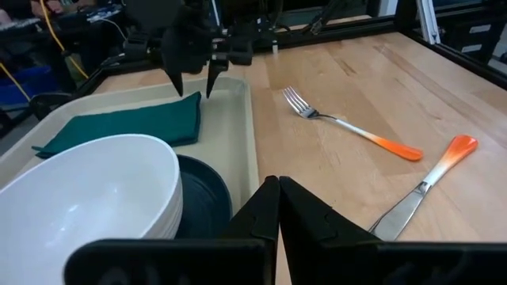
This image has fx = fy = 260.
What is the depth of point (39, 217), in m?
0.21
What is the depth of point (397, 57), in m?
0.51
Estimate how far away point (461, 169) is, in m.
0.27
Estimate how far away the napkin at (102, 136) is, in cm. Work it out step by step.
Real size ≈ 24.4 cm
Edges: (35, 150), (200, 116)
Size in pixels = √((200 − 35)² + (150 − 116)²) = 168 px
Distance = focal length × real size / size in pixels = 260 × 24.4 / 168 = 37.8 cm
